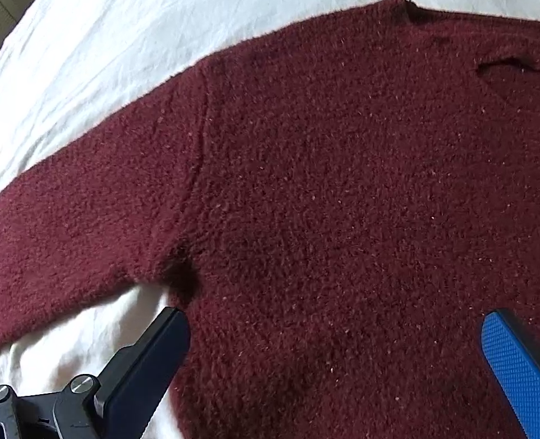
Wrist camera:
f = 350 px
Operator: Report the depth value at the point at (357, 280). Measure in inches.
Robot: 6.9in.
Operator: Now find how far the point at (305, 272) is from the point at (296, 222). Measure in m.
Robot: They're about 0.029m apart.
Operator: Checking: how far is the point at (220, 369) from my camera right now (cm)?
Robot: 17.5cm from the camera.
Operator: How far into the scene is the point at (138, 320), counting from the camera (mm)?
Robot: The depth is 206mm.
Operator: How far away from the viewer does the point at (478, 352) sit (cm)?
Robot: About 14.7cm.
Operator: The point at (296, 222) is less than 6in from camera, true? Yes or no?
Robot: no
